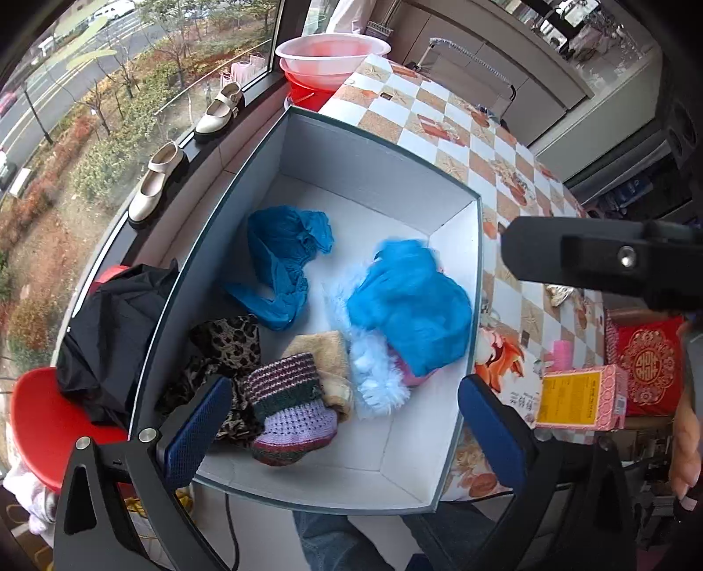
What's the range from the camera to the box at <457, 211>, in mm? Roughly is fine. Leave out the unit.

263

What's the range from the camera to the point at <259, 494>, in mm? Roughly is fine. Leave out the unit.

121

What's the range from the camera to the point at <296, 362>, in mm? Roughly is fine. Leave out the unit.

169

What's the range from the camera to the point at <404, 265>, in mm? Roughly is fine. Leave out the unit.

182

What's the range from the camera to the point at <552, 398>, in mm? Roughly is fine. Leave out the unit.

260

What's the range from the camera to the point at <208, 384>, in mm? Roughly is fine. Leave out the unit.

94

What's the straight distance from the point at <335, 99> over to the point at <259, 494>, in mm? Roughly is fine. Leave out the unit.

491

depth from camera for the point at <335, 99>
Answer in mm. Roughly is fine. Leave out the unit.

347

